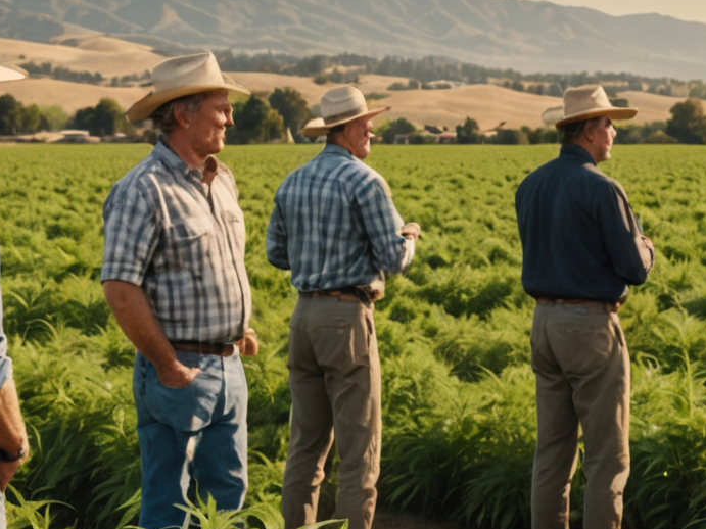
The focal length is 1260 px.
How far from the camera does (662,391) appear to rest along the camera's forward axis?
850 centimetres

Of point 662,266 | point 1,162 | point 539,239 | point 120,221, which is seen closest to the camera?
point 120,221

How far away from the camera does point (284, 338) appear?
13218mm

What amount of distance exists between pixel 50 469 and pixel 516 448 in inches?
130

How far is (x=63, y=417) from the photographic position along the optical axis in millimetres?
9543

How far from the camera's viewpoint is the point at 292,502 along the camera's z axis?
23.3 feet

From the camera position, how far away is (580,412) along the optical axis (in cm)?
688

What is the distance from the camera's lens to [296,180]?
696 cm

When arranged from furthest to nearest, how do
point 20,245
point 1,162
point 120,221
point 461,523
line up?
point 1,162, point 20,245, point 461,523, point 120,221

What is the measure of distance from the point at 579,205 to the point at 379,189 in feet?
3.51

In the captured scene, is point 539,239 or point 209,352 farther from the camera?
point 539,239

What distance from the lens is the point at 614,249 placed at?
665 cm

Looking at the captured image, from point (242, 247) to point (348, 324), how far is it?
3.49 feet

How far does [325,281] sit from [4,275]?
13154 mm

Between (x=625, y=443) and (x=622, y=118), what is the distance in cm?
185

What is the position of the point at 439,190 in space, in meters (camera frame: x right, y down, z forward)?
(2.59, -2.18, 37.12)

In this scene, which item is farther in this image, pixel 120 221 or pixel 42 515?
pixel 42 515

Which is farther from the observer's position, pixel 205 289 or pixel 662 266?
pixel 662 266

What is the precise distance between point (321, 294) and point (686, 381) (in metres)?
3.10

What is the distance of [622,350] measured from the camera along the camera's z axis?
6851mm

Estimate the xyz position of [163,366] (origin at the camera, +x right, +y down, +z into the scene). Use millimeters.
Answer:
(-787, 431, 5579)

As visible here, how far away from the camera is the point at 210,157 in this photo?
234 inches

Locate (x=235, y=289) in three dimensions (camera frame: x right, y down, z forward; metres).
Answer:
(-0.51, 0.11, 5.82)
